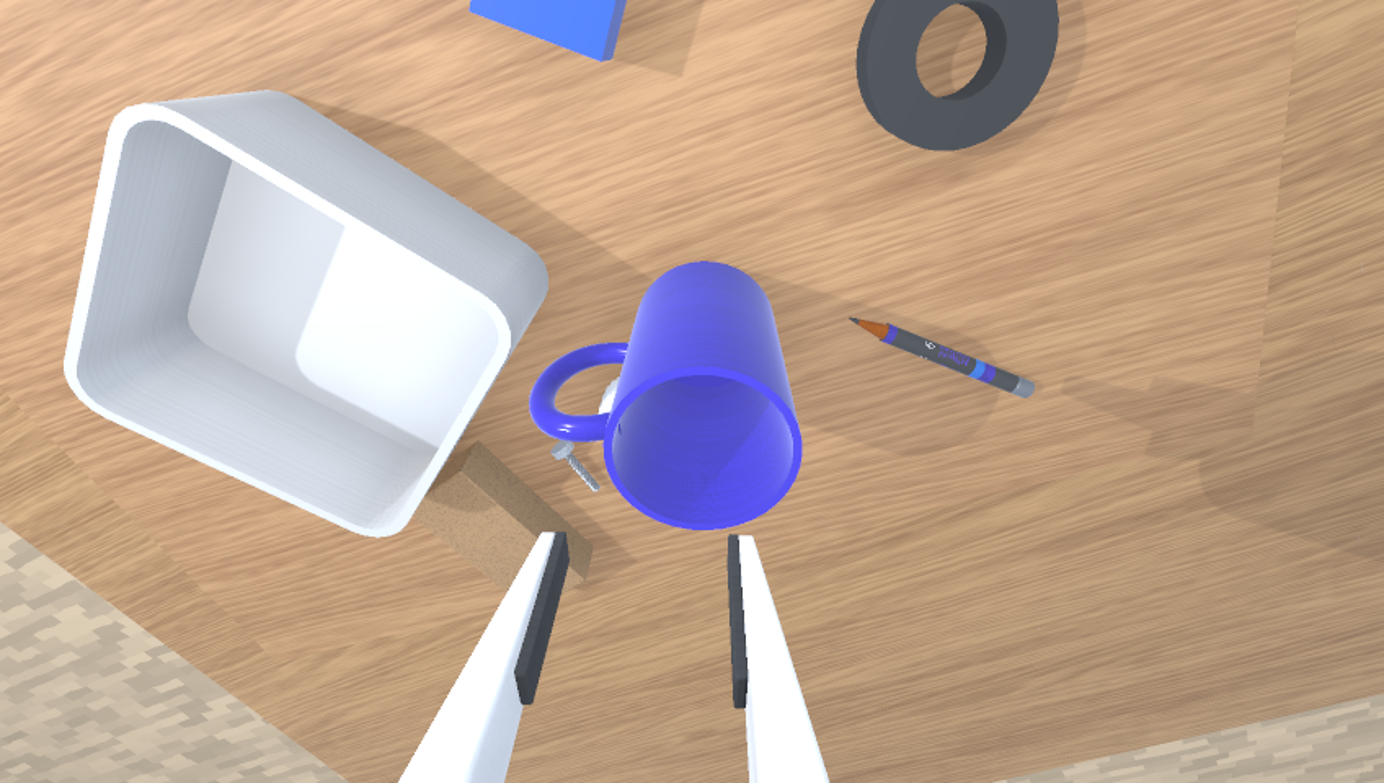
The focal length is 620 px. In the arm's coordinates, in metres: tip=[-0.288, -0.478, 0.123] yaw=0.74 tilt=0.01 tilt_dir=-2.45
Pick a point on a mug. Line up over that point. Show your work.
Mug: at (691, 423)
Spot straight below the gripper: (683, 258)
Gap right in the picture ≈ 0.005 m
Gap up in the picture ≈ -0.064 m
Picture right, in the arm's axes = (cos(yaw), sin(yaw)) = (cos(0.74), sin(0.74)) = (0.738, 0.674)
Picture up, in the arm's axes = (-sin(yaw), cos(yaw)) = (-0.674, 0.738)
Move = gap right * picture right + gap up * picture up = 0.005 * (0.738, 0.674) + (-0.064) * (-0.674, 0.738) = (0.047, -0.044) m
New position = tip + move = (-0.288, -0.478) + (0.047, -0.044) = (-0.241, -0.522) m
Length of the move = sqrt(0.047^2 + (-0.044)^2) = 0.064 m
Lined up before moving (within 0.02 m)? 0.064 >= 0.02, so no
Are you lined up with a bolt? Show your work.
Bolt: at (567, 454)
Spot straight below the gripper: (683, 258)
Gap right in the picture ≈ -0.061 m
Gap up in the picture ≈ -0.103 m
Picture right, in the arm's axes = (cos(yaw), sin(yaw)) = (cos(0.74), sin(0.74)) = (0.738, 0.674)
Picture up, in the arm's axes = (-sin(yaw), cos(yaw)) = (-0.674, 0.738)
Move = gap right * picture right + gap up * picture up = -0.061 * (0.738, 0.674) + (-0.103) * (-0.674, 0.738) = (0.024, -0.117) m
New position = tip + move = (-0.288, -0.478) + (0.024, -0.117) = (-0.264, -0.595) m
Length of the move = sqrt(0.024^2 + (-0.117)^2) = 0.119 m
Lined up (within 0.02 m)? 0.119 >= 0.02, so no
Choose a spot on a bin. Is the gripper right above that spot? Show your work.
Bin: at (291, 304)
Spot straight below the gripper: (683, 258)
Gap right in the picture ≈ -0.189 m
Gap up in the picture ≈ -0.024 m
Picture right, in the arm's axes = (cos(yaw), sin(yaw)) = (cos(0.74), sin(0.74)) = (0.738, 0.674)
Picture up, in the arm's axes = (-sin(yaw), cos(yaw)) = (-0.674, 0.738)
Move = gap right * picture right + gap up * picture up = -0.189 * (0.738, 0.674) + (-0.024) * (-0.674, 0.738) = (-0.123, -0.145) m
New position = tip + move = (-0.288, -0.478) + (-0.123, -0.145) = (-0.411, -0.623) m
Length of the move = sqrt((-0.123)^2 + (-0.145)^2) = 0.190 m
Lined up (within 0.02 m)? 0.190 >= 0.02, so no
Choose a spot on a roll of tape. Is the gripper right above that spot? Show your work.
Roll of tape: at (981, 98)
Spot straight below the gripper: (683, 258)
Gap right in the picture ≈ 0.113 m
Gap up in the picture ≈ 0.069 m
Picture right, in the arm's axes = (cos(yaw), sin(yaw)) = (cos(0.74), sin(0.74)) = (0.738, 0.674)
Picture up, in the arm's axes = (-sin(yaw), cos(yaw)) = (-0.674, 0.738)
Move = gap right * picture right + gap up * picture up = 0.113 * (0.738, 0.674) + 0.069 * (-0.674, 0.738) = (0.037, 0.127) m
New position = tip + move = (-0.288, -0.478) + (0.037, 0.127) = (-0.251, -0.351) m
Length of the move = sqrt(0.037^2 + 0.127^2) = 0.132 m
Lined up (within 0.02 m)? 0.132 >= 0.02, so no
